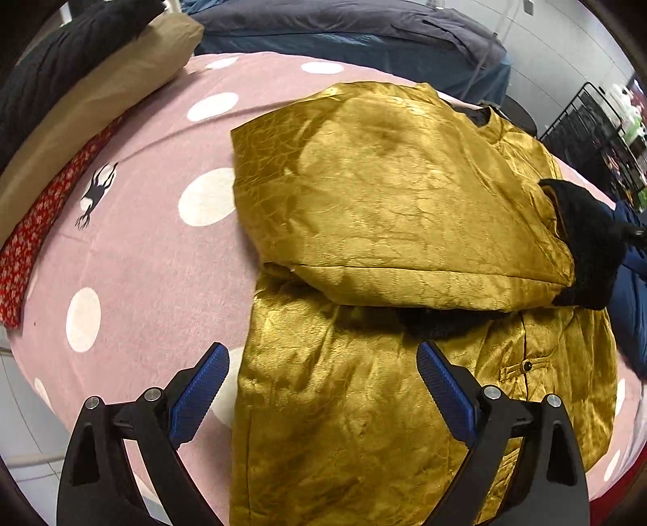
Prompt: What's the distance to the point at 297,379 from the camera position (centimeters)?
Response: Around 14.0 centimeters.

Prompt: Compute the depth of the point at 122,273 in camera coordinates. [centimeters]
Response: Close to 18.5 centimeters.

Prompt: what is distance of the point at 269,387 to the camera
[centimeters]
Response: The camera is 13.9 centimeters from the point at 269,387.

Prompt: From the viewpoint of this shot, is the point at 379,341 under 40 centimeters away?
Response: Yes

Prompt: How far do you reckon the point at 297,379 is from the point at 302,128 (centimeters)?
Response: 18.1 centimeters or so.

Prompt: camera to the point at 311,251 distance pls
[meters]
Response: Approximately 0.137 meters.

